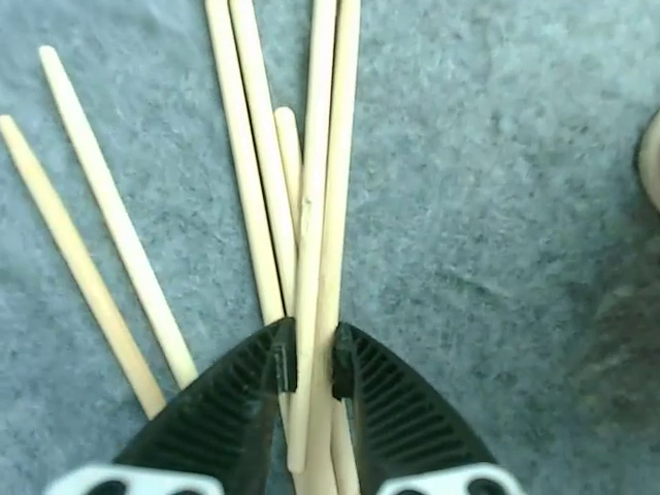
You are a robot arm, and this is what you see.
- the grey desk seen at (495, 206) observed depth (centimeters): 12.4
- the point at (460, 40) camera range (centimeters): 12.2
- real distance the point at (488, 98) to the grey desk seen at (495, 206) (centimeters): 2.9
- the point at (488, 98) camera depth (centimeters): 12.3
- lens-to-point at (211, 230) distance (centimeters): 12.4
